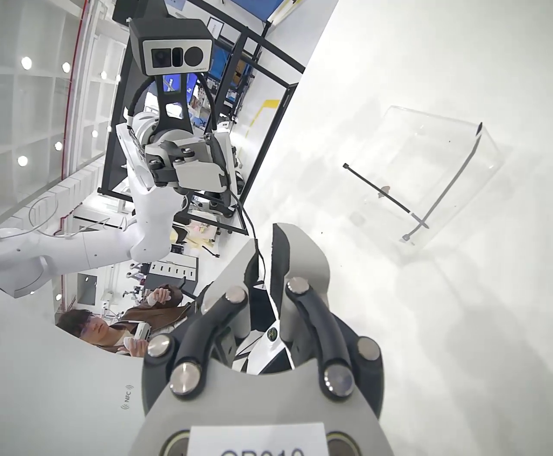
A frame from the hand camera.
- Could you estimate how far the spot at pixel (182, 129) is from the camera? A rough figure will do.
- approximately 23 centimetres
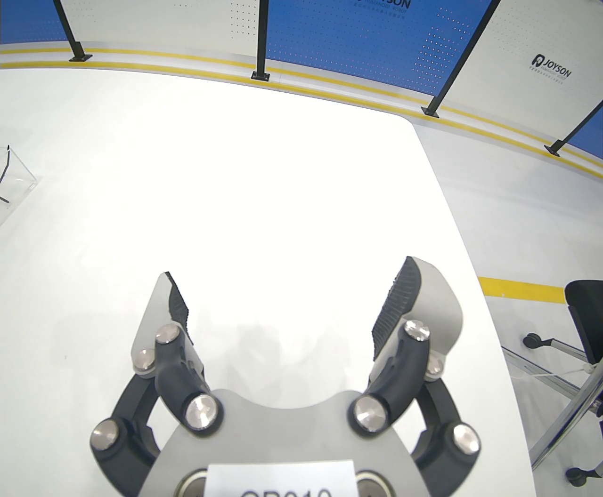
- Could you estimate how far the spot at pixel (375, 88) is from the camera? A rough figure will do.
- approximately 183 centimetres
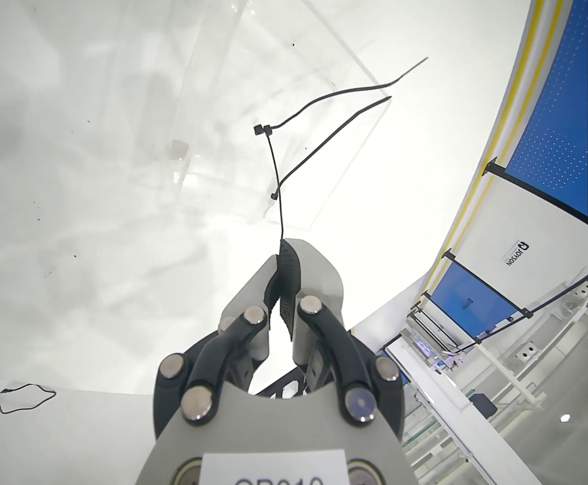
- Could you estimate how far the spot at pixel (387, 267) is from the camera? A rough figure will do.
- approximately 42 centimetres
